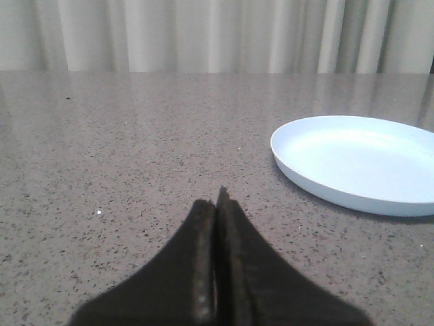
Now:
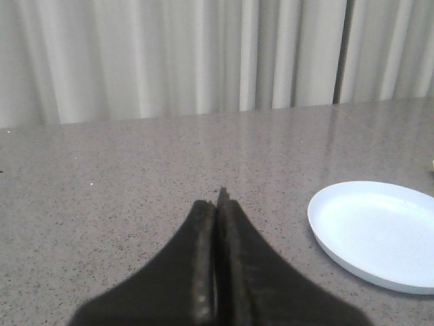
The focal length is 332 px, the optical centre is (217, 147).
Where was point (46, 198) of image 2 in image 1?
[108, 120]
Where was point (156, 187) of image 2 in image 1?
[222, 121]
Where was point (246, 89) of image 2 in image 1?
[328, 46]
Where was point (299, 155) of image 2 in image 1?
[393, 110]
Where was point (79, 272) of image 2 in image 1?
[134, 178]
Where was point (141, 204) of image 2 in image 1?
[205, 132]
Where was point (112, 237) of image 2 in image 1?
[172, 154]
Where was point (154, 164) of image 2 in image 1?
[220, 105]
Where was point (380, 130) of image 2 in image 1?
out of view
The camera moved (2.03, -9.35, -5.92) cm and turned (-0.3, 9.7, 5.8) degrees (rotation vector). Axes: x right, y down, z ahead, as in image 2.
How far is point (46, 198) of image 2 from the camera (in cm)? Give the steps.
Same point in image 1: (108, 120)
Lens distortion: small
Corrected for the turn = (108, 120) rotated by (0.3, -9.7, -5.8) degrees = (39, 131)
Parallax in y = 131 - 198 = -67 px
Pixels from centre = 131 - 147 = -16 px
Depth = (focal length × move down - pixels from centre × move ahead) / parallax = (332 × (-9.35) - (-16) × (-5.92)) / (-67) = (-3104.2 - 94.72) / (-67) = -3198.92 / (-67) = 47.7 cm
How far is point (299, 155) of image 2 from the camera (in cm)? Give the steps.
Same point in image 1: (393, 110)
Lens distortion: small
Corrected for the turn = (393, 110) rotated by (0.3, -9.7, -5.8) degrees = (322, 97)
Parallax in y = 97 - 155 = -58 px
Pixels from centre = 97 - 147 = -50 px
Depth = (focal length × move down - pixels from centre × move ahead) / parallax = (332 × (-9.35) - (-50) × (-5.92)) / (-58) = (-3104.2 - 296) / (-58) = -3400.2 / (-58) = 58.6 cm
